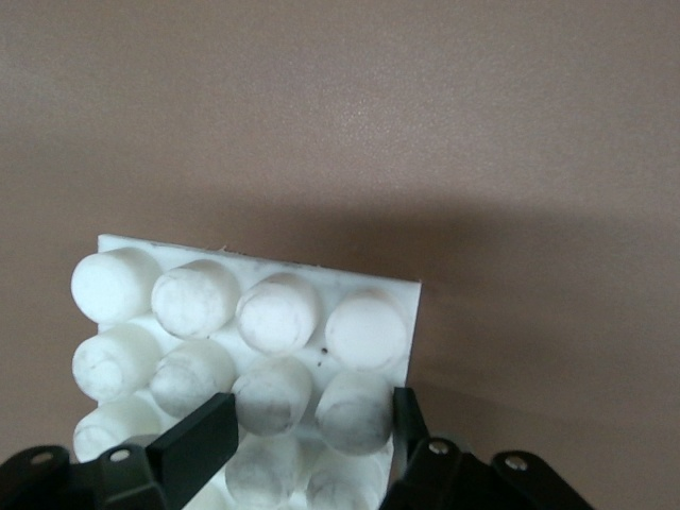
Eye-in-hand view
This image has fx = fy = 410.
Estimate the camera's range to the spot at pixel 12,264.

Somewhere near 0.177 meters.

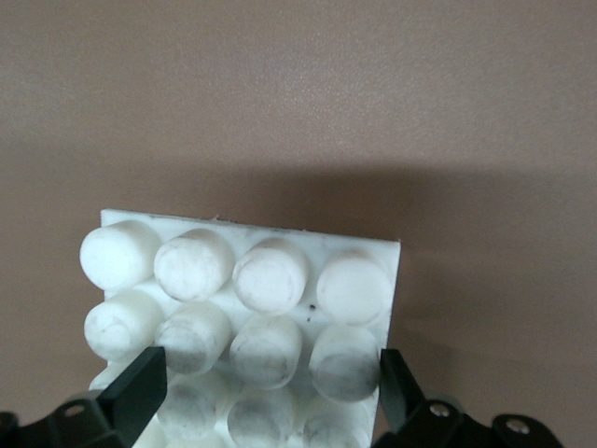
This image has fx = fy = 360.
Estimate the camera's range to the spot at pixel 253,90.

Somewhere near 0.141 meters.

